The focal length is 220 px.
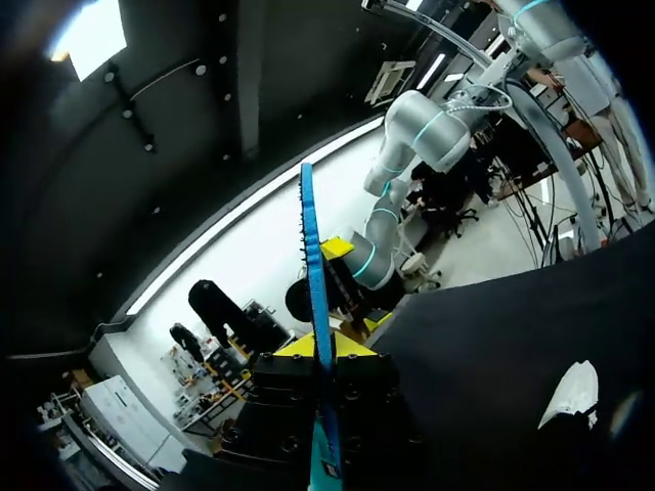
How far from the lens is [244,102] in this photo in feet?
5.88

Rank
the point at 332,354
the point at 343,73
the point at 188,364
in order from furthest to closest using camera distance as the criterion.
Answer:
the point at 343,73
the point at 188,364
the point at 332,354

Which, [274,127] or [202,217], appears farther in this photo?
[274,127]

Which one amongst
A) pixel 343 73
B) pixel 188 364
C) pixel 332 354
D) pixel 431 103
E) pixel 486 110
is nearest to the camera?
pixel 332 354

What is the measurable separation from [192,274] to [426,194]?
3.80 m

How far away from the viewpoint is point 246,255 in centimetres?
306.7

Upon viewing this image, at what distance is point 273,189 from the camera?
3.17 m

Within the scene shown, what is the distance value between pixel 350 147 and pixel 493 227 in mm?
3039

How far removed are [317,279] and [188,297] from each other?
219.8 centimetres

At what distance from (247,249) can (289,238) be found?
66.0 centimetres

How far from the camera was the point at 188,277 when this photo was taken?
9.183 ft

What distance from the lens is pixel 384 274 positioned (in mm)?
507

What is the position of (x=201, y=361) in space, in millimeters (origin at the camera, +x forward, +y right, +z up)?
(1919, -1412, -1258)

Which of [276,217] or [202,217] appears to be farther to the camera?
[276,217]

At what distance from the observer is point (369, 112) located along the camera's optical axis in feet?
13.05

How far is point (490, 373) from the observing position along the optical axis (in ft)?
0.98

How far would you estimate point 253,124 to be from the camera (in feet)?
7.42

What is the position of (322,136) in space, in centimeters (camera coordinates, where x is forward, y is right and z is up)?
(348.4, -5.0, 204.0)

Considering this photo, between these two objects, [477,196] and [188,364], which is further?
[477,196]

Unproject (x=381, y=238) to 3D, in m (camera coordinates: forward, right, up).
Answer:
(0.565, 0.148, 0.032)

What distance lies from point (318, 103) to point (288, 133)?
84.8cm

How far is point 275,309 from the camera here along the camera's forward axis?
296.6 cm

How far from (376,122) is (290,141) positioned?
6.630 feet
